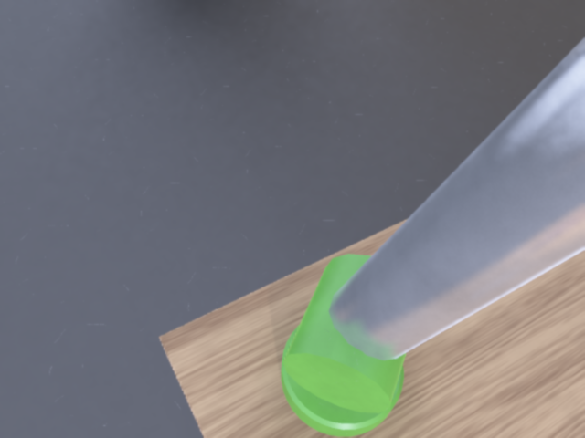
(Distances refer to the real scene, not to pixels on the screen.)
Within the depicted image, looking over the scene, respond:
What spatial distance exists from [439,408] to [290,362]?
201 mm

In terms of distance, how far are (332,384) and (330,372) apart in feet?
0.078

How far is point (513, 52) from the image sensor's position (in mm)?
2370

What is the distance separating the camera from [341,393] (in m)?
0.440

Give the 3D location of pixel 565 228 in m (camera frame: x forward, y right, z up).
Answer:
(0.226, 0.122, -0.004)

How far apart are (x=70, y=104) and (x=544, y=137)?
6.819 ft

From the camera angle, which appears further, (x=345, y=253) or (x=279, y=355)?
(x=345, y=253)

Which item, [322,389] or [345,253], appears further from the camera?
[345,253]

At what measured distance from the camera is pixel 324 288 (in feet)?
1.484

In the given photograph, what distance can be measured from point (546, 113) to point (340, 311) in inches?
9.23

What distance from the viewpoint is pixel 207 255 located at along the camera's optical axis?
1603mm

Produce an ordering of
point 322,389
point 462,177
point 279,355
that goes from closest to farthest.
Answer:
point 462,177
point 322,389
point 279,355

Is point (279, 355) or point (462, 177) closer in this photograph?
point (462, 177)

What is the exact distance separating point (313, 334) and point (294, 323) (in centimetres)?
17.1

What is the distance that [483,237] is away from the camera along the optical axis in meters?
0.254

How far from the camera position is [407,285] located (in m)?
0.317

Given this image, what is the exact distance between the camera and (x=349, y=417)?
0.489 metres

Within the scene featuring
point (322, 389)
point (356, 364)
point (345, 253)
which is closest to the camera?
point (356, 364)

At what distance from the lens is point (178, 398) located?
1.331m

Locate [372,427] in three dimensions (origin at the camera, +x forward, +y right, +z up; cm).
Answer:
(50.5, 8.0, -20.9)

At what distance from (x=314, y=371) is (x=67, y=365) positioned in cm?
116.4

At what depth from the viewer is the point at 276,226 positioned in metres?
1.686

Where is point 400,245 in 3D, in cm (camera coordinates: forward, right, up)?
(31.9, 6.8, -1.6)
